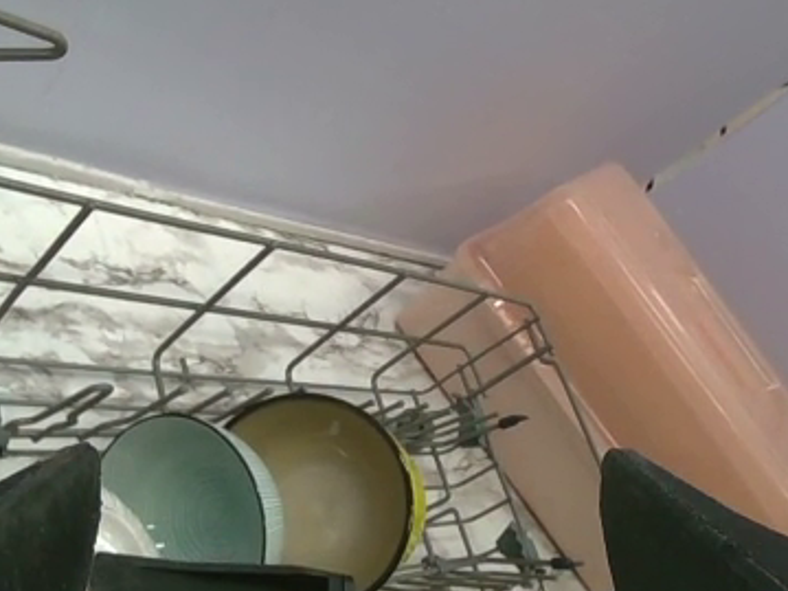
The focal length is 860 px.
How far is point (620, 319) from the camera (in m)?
0.705
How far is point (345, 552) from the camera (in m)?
0.472
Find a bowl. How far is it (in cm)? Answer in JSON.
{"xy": [347, 480], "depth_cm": 48.6}
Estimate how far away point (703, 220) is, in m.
0.957
